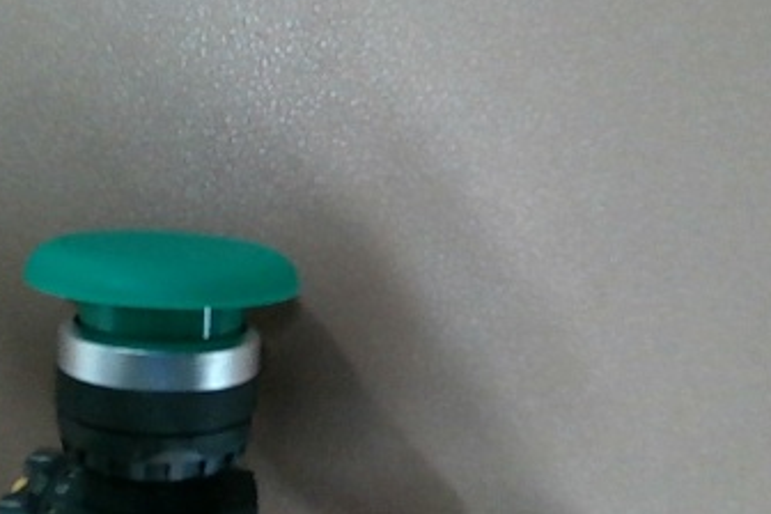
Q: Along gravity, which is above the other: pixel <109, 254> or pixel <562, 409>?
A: pixel <109, 254>
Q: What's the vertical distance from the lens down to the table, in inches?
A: 5.8
